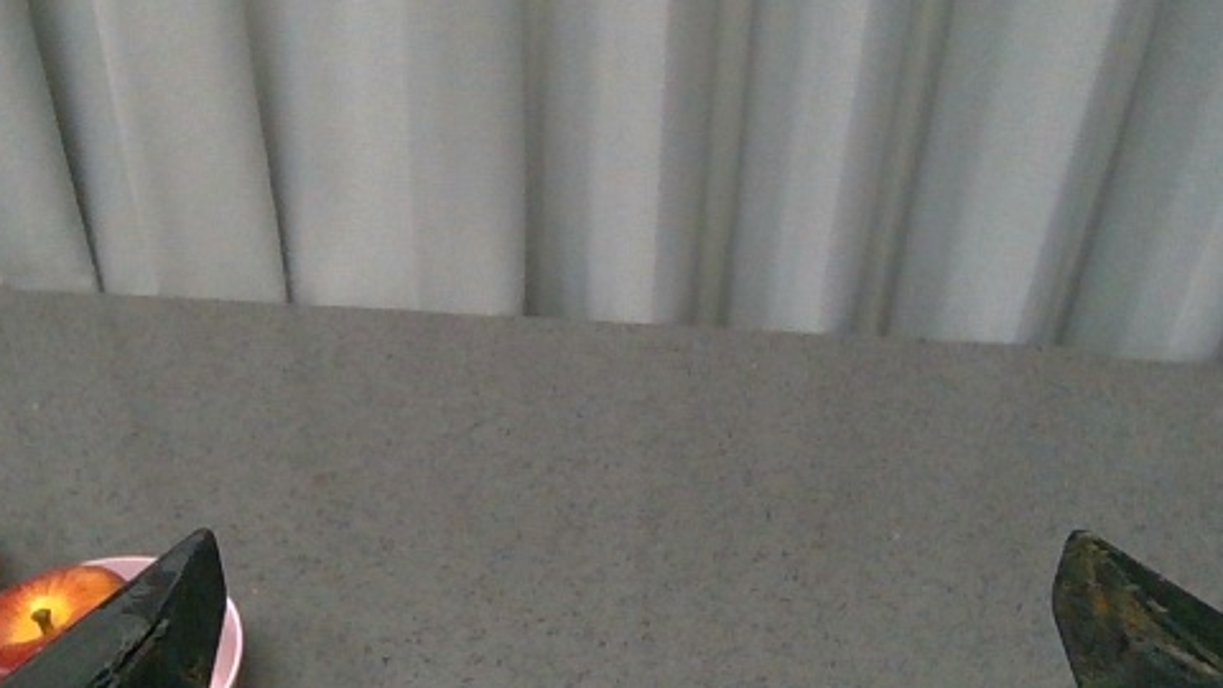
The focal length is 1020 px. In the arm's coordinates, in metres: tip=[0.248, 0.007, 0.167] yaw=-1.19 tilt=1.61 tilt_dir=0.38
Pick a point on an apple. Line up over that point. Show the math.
Apple: pixel (21, 620)
Going straight down, the gripper lands: below the picture
Offset right in the picture ≈ -0.198 m
Offset up in the picture ≈ 0.194 m
Picture right, in the arm's axes = (cos(yaw), sin(yaw)) = (cos(-1.19), sin(-1.19)) = (0.372, -0.928)
Picture up, in the arm's axes = (-sin(yaw), cos(yaw)) = (0.928, 0.372)
Move = offset right × picture right + offset up × picture up = -0.198 × (0.372, -0.928) + 0.194 × (0.928, 0.372) = (0.106, 0.256) m
Target = tip + move = (0.248, 0.007) + (0.106, 0.256) = (0.354, 0.263) m
Distance to move = √(0.106² + 0.256²) = 0.277 m
Lined up already (within 0.02 m)? 0.277 ≥ 0.02, so no
